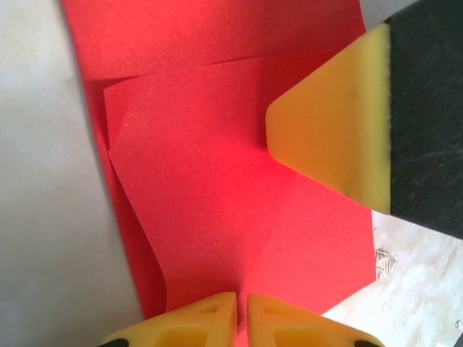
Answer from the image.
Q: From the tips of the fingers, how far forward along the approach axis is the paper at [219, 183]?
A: Estimated 1.1 centimetres.
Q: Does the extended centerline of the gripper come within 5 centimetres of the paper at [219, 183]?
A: yes
